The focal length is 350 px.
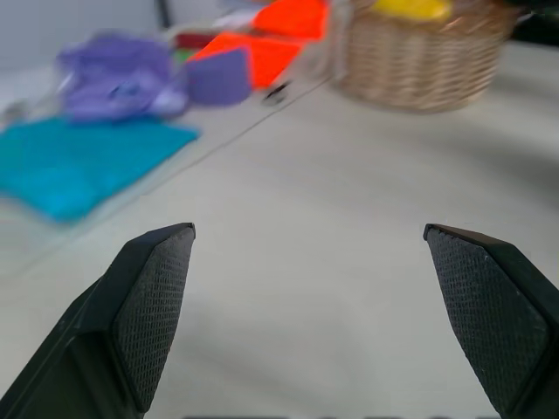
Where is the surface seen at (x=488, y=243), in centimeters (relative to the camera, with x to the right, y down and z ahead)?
(4.7, 0.7, 7.6)

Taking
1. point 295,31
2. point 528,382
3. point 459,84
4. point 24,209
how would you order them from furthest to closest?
point 295,31 > point 459,84 > point 24,209 > point 528,382

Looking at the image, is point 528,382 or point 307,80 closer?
point 528,382

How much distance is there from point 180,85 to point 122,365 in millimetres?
390

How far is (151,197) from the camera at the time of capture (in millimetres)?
289

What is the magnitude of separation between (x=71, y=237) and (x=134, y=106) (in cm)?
17.4

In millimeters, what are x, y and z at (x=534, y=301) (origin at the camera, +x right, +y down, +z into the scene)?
(46, 16, 61)

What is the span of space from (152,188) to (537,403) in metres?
0.289

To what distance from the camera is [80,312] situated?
0.200 ft

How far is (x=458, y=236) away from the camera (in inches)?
3.39

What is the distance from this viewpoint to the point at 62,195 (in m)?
0.258

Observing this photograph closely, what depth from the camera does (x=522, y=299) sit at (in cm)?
6.3

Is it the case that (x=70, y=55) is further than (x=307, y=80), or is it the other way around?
(x=307, y=80)

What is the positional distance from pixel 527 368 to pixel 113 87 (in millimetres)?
413

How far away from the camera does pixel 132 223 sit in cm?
26.5

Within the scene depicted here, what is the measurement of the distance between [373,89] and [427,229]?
0.341 metres

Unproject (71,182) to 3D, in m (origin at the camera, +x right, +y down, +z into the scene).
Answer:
(-0.165, -0.022, 0.273)

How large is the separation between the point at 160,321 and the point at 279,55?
545 mm

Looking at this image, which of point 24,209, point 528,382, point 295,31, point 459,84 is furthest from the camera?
point 295,31

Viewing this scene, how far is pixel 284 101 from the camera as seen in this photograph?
1.406 feet

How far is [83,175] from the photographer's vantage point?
0.933 ft

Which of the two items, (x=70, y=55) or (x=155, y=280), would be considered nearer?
(x=155, y=280)

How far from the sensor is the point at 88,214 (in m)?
0.273
